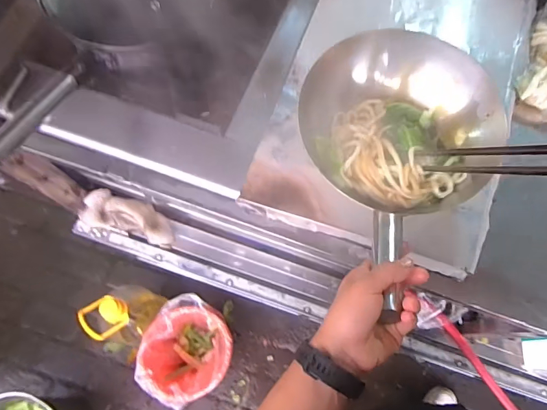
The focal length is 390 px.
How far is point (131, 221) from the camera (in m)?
0.739
